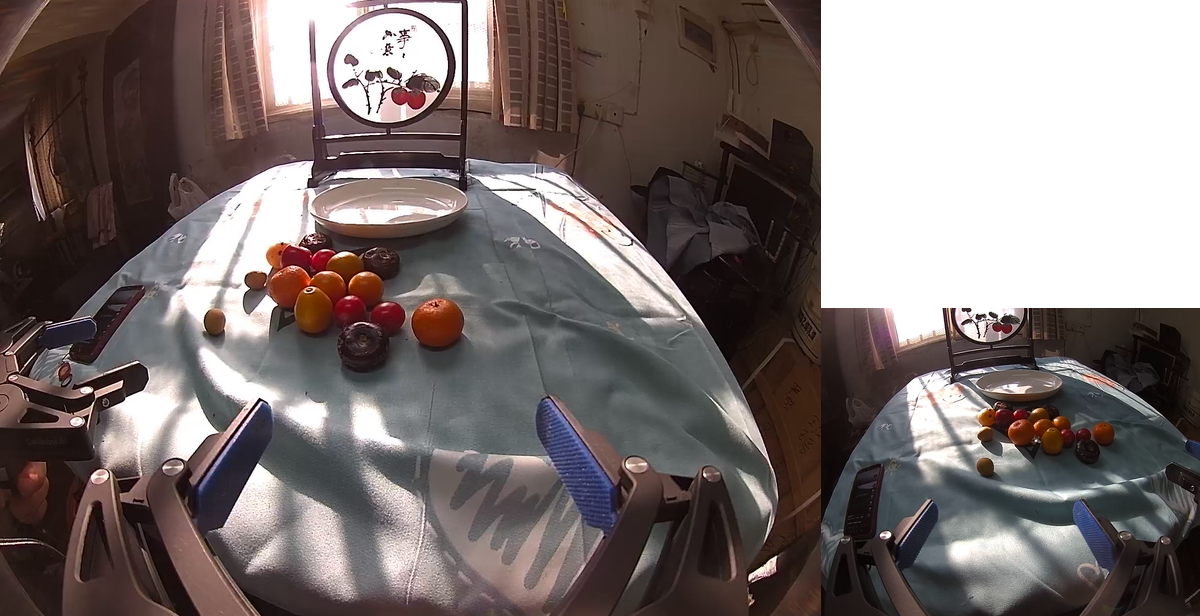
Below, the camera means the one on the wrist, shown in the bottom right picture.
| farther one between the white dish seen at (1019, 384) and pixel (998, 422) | white dish seen at (1019, 384) |
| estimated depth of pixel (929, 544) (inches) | 6.6 |
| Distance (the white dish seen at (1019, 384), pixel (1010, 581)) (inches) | 20.0 |
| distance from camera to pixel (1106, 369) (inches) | 39.5 |
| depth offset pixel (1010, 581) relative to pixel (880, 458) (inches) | -5.8 |
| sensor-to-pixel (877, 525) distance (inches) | 7.1 |
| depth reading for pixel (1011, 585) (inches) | 4.9 |
